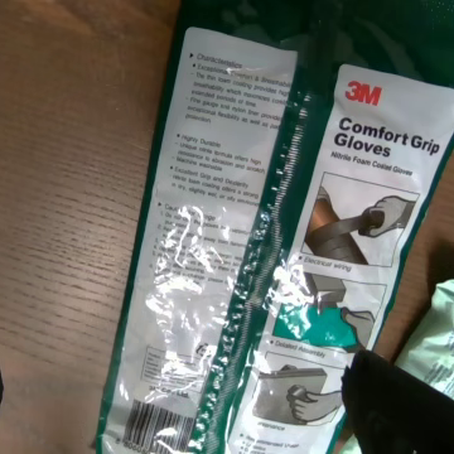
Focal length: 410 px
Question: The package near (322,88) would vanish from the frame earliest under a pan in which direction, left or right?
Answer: Left

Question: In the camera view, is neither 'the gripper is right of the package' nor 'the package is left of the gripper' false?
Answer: No

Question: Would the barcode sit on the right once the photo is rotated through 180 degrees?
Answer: Yes

